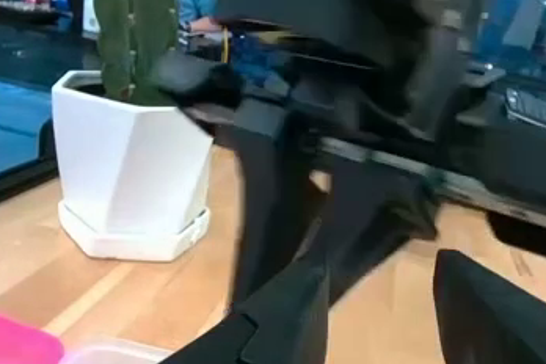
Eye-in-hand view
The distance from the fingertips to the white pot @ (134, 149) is 32.7 centimetres.
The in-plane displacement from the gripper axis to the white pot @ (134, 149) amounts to 16.8 centimetres left and 5.0 centimetres down.
